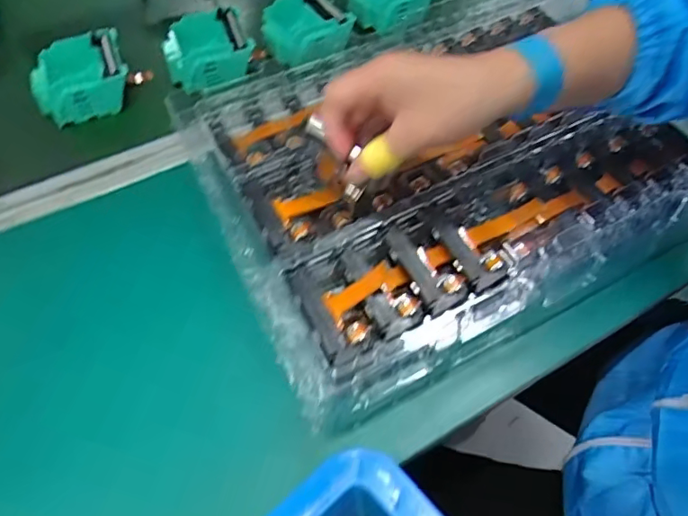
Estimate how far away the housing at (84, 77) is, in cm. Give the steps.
Edges: (30, 91), (127, 66)
Real span ~ 9.4 cm
Span in the image = sqrt((127 - 30)**2 + (91 - 66)**2) = 100 px
Focal length ~ 550 px
Depth = focal length * real span / span in the image = 550 * 9.4 / 100 = 51.7 cm
